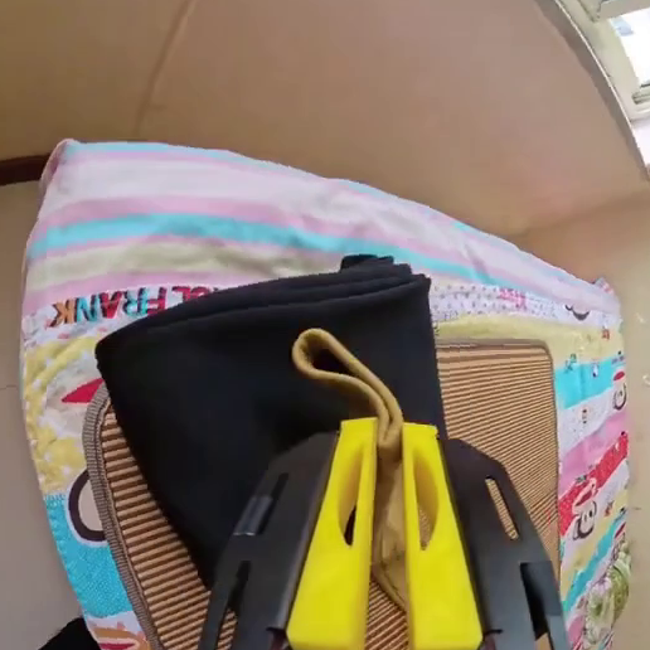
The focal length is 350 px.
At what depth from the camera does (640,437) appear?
3.170ft

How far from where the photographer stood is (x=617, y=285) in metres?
1.10

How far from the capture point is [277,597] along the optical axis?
5.8 cm

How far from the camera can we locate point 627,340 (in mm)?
1052

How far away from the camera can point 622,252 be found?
1083 millimetres

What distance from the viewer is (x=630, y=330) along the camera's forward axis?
3.439ft

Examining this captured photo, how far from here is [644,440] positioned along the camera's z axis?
3.123 feet
